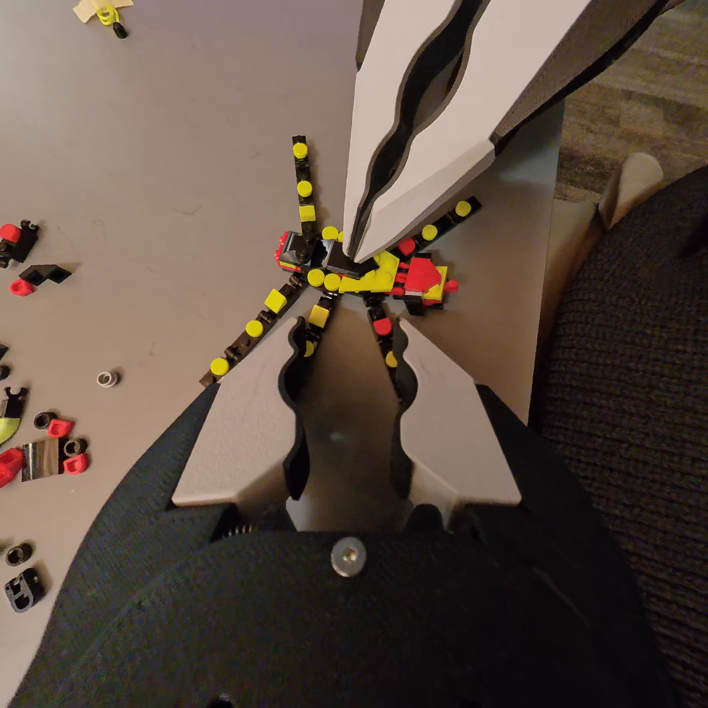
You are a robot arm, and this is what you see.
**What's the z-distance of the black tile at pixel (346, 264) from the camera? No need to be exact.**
6 in.

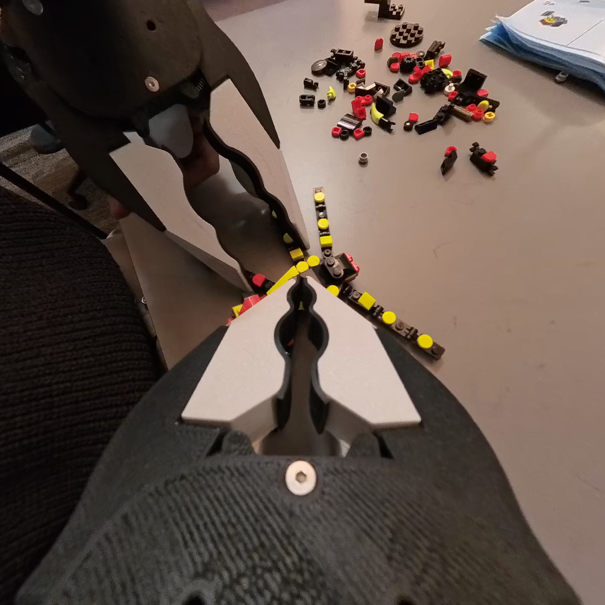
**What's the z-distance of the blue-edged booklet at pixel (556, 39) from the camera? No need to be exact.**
8 in.

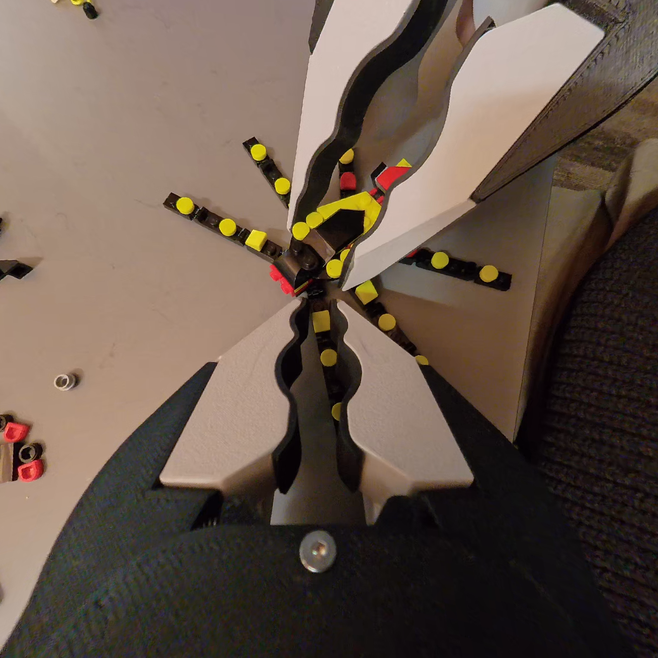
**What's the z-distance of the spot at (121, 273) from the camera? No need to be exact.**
6 in.

